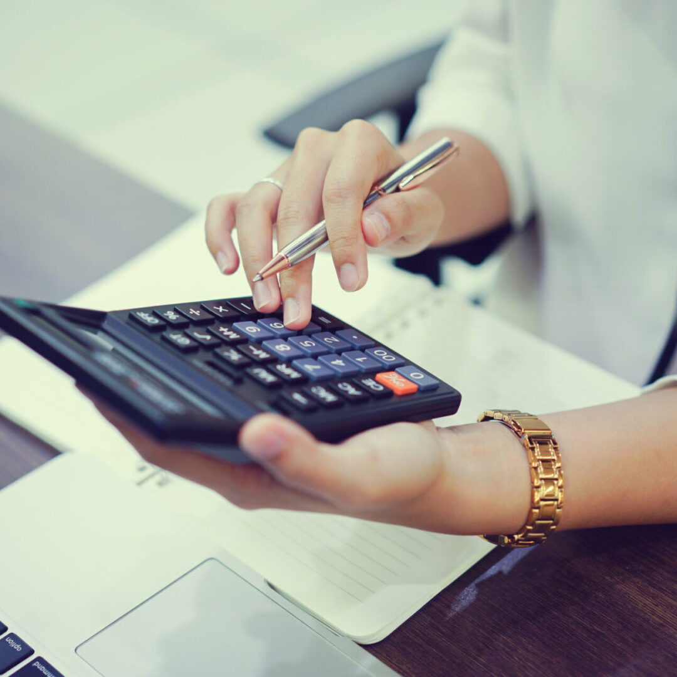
the pen clip located at (427, 169) camera depth:
61.8 cm
camera range to the gray calculator key located at (418, 377):
49.8 cm
measured depth of the orange calculator key located at (397, 382):
49.1 cm
the pen clip located at (427, 169)–the gold wristwatch located at (540, 478) distance:
18.6 cm
the gold wristwatch located at (540, 478) depth estimate:
51.0 cm
the orange calculator key located at (397, 382) measured length:
1.7 cm
